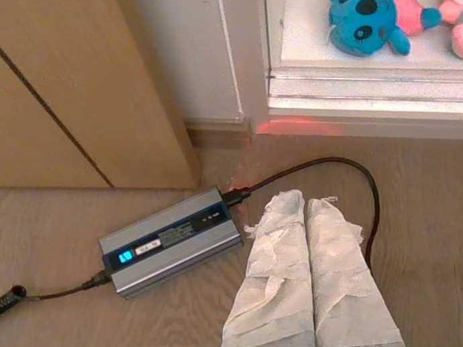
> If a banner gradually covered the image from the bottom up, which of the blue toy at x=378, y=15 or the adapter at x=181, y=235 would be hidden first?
The adapter
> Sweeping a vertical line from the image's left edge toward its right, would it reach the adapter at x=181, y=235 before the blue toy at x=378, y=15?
Yes
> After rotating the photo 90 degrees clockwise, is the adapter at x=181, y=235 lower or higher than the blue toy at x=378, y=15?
Higher
